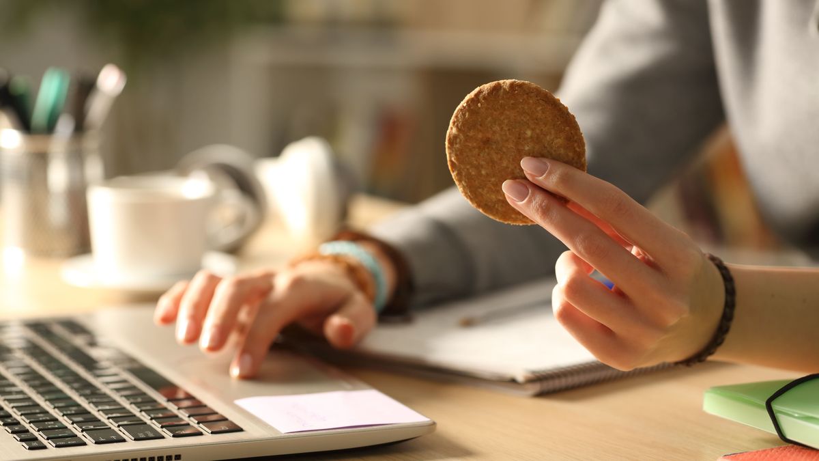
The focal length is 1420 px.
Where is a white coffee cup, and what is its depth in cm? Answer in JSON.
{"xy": [155, 225], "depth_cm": 110.3}
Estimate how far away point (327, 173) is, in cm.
129.7
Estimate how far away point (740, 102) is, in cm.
108.7
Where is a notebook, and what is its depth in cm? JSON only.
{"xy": [482, 343], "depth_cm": 91.7}
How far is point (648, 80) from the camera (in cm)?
114.1
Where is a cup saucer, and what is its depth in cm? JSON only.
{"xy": [134, 282], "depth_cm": 109.0}
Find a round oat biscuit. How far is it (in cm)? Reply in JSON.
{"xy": [507, 142], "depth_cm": 74.0}
